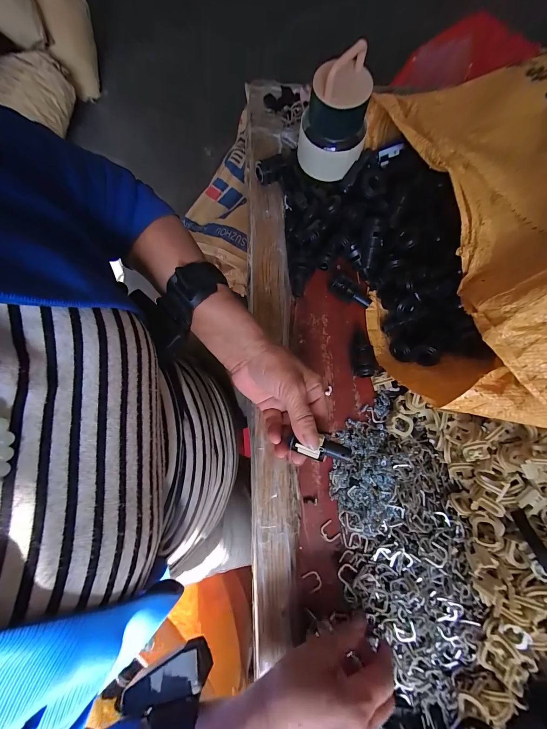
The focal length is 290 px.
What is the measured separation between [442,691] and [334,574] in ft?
0.425

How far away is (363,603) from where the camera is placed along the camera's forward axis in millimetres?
297

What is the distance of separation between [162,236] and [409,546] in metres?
0.380

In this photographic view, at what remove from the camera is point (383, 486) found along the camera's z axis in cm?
30.0

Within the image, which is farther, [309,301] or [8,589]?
[309,301]

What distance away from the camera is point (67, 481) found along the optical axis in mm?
148

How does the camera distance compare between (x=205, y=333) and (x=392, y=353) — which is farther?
(x=392, y=353)

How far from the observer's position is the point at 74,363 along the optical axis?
0.536 ft

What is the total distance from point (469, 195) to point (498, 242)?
0.047 m

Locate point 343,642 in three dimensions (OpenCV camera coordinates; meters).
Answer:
(0.062, 0.244, 0.254)

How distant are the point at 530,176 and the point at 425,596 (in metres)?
0.419

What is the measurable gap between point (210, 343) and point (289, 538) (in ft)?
0.714

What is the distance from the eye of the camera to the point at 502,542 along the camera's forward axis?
28.0 centimetres

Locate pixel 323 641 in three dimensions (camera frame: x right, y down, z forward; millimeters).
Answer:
(45, 245, 256)

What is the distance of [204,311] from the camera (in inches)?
10.12

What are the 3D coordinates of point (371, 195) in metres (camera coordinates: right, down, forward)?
(0.117, -0.202, 0.346)

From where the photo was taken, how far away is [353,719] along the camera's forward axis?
209 millimetres

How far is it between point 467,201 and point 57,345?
325 millimetres

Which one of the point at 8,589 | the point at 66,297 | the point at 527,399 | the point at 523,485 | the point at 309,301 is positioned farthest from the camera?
the point at 309,301

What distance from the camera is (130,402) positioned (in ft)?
0.593

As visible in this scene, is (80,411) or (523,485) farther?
(523,485)

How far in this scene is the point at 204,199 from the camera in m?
0.928

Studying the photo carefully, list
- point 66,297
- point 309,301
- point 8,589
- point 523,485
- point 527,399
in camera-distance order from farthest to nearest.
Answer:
point 309,301
point 523,485
point 527,399
point 66,297
point 8,589
